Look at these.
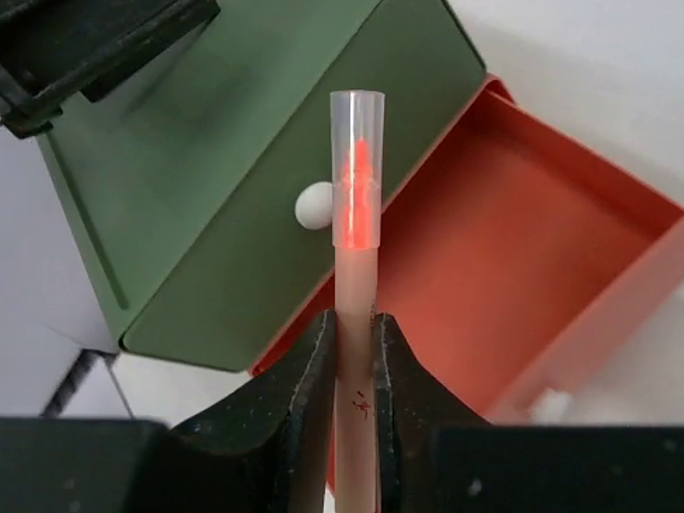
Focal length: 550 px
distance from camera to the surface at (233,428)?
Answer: Roughly 75 mm
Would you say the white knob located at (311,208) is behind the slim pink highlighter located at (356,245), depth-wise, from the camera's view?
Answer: Yes
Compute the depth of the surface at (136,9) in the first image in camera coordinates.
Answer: Roughly 177 mm
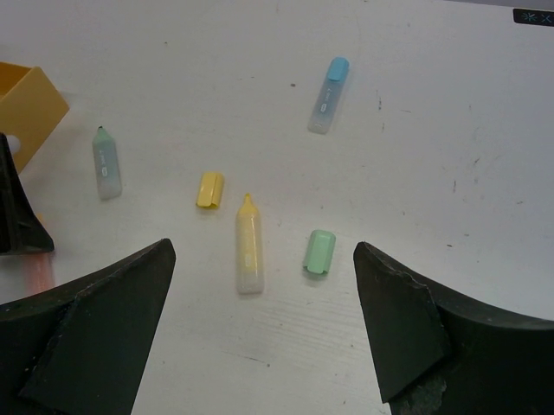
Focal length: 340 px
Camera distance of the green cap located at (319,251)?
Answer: Roughly 316 mm
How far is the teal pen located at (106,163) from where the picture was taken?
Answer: Roughly 377 mm
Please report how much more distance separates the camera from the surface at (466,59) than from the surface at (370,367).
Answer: Roughly 159 mm
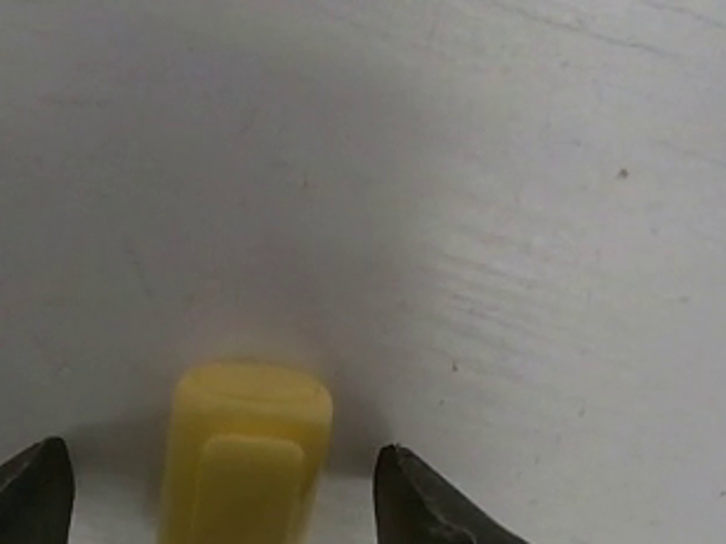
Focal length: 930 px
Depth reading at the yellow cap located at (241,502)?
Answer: Roughly 131 mm
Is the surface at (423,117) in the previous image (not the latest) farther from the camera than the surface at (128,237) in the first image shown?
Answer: Yes
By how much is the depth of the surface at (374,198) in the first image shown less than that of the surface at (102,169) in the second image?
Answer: 234 mm
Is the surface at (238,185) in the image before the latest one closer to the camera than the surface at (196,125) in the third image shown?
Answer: No
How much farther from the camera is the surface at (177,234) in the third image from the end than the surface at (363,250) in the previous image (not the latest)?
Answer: 85 mm
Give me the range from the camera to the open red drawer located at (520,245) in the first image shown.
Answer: Roughly 280 mm
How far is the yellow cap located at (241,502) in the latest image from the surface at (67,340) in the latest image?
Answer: Roughly 36 mm
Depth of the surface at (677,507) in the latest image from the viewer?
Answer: Roughly 163 mm
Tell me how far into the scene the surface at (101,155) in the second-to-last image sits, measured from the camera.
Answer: Roughly 383 mm
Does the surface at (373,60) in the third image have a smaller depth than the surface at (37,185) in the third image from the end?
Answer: Yes
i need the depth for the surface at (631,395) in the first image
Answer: Roughly 294 mm
